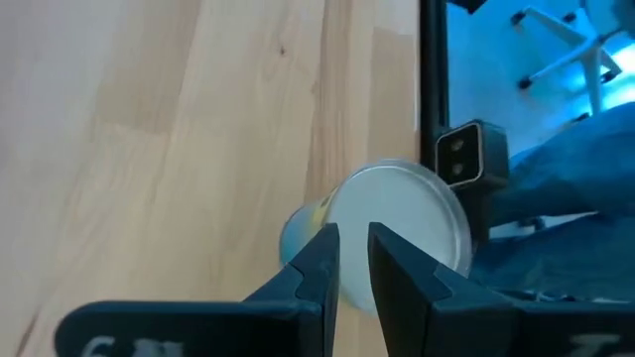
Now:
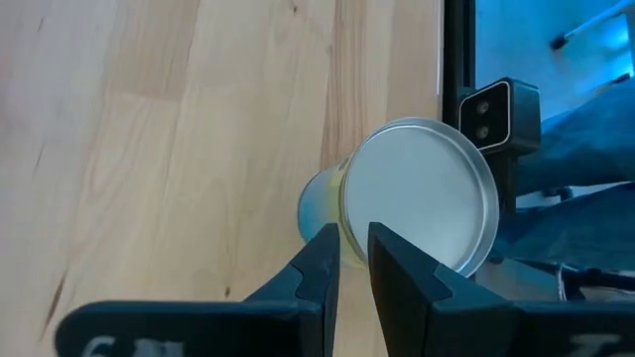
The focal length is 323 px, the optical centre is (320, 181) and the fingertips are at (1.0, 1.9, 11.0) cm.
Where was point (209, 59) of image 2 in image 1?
[200, 95]
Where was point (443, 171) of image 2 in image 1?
[420, 206]
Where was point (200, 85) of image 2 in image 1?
[190, 118]
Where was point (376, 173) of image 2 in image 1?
[358, 208]
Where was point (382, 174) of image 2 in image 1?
[364, 208]
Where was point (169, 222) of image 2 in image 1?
[153, 251]
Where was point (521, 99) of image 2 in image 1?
[490, 140]
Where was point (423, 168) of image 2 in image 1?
[402, 203]
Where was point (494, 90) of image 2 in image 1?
[466, 131]
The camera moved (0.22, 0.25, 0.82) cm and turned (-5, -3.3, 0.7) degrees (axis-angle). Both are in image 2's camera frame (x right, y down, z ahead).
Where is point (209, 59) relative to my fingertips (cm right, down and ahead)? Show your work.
In image 1: (200, 95)
Lens distortion: small
Corrected for the turn = (200, 95) rotated by (5, 3.3, -0.7) degrees = (217, 67)
Disparity in x = 217 − 209 = 8 px, too small to triangulate
Depth ≈ 21.4 cm
Right of the camera = (x − centre x) × depth / focal length = (209 − 320) × 21.4 / 323 = -7.4 cm
Down from the camera = (y − centre y) × depth / focal length = (59 − 181) × 21.4 / 323 = -8.1 cm
Offset = (right, down, depth) − fingertips = (-7.4, -8.1, 21.4) − (1.0, 1.9, 11.0) = (-8.4, -10.0, 10.4) cm
Between the fingers? no
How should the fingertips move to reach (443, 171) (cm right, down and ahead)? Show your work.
In image 1: (420, 206)
Lens distortion: small
Corrected for the turn = (420, 206) rotated by (5, 3.3, -0.7) degrees = (441, 177)
Disparity in y = 177 − 171 = 6 px, too small to triangulate
Depth ≈ 13.4 cm
Right of the camera = (x − centre x) × depth / focal length = (443 − 320) × 13.4 / 323 = 5.1 cm
Down from the camera = (y − centre y) × depth / focal length = (171 − 181) × 13.4 / 323 = -0.4 cm
Offset = (right, down, depth) − fingertips = (5.1, -0.4, 13.4) − (1.0, 1.9, 11.0) = (4.1, -2.3, 2.4) cm
Between the fingers? no
